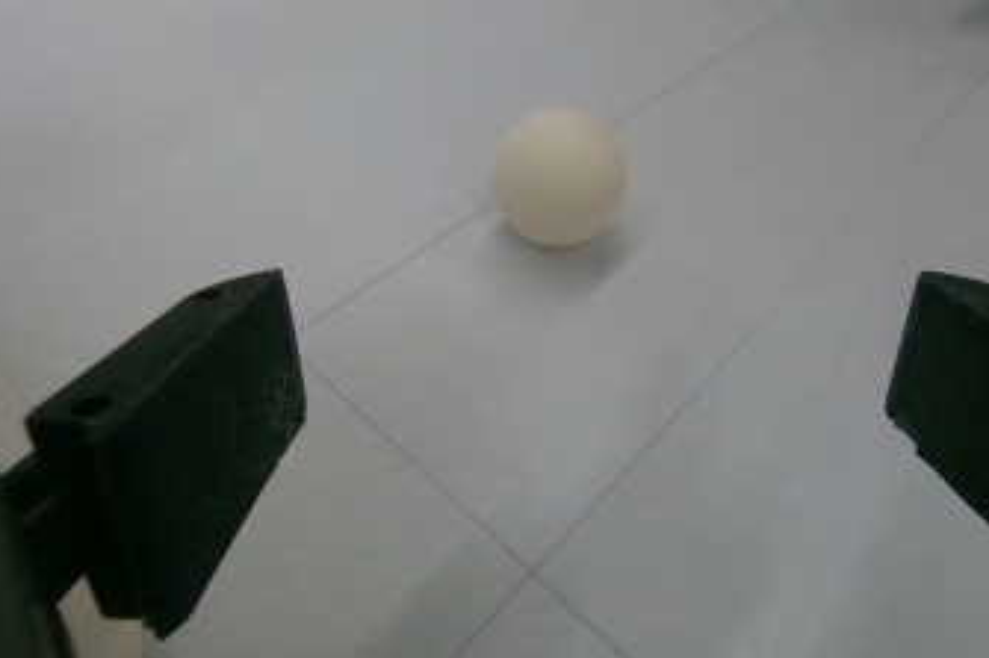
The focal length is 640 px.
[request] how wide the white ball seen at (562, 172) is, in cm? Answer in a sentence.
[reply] For the white ball seen at (562, 172), the width is 3.6 cm.
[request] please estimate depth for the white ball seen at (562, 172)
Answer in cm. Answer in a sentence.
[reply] Measured from the camera, the white ball seen at (562, 172) is 17.5 cm away.
